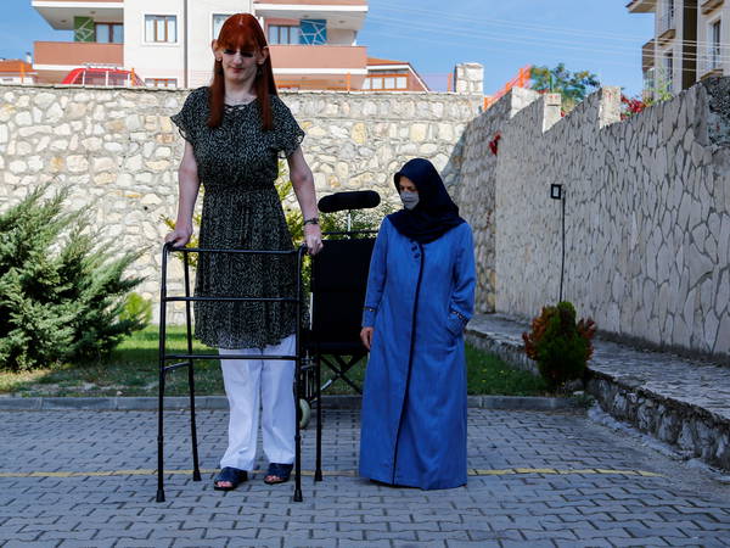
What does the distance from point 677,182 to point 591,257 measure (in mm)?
2865

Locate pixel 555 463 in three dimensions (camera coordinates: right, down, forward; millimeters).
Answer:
(1096, 1089, 5652)

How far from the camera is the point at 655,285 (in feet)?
33.0

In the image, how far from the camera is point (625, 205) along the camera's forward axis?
11.2 meters

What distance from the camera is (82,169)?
18906 mm

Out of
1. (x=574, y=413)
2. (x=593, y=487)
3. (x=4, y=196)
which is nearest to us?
(x=593, y=487)

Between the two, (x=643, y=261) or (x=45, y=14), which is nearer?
(x=643, y=261)

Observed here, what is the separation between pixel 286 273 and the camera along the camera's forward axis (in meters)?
5.11

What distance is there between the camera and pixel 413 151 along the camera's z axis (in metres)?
19.6

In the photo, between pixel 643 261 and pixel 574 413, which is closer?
pixel 574 413

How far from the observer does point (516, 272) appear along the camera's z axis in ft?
54.4

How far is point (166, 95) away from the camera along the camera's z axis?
62.4 ft

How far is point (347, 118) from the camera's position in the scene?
19.4 m

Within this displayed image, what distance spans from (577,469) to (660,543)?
1.62 metres

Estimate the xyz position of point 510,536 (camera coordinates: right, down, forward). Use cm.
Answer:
(59, 107, 399)

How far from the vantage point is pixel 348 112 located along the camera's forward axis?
19.4 meters

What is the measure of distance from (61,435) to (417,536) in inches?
145

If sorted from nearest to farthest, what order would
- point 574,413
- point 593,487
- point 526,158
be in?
point 593,487 < point 574,413 < point 526,158

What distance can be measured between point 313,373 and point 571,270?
678 centimetres

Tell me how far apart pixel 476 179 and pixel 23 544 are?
16.0 metres

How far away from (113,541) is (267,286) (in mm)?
1578

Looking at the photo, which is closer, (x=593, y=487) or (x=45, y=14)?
(x=593, y=487)

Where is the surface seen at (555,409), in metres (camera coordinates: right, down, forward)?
(1.57, 1.12, 8.09)
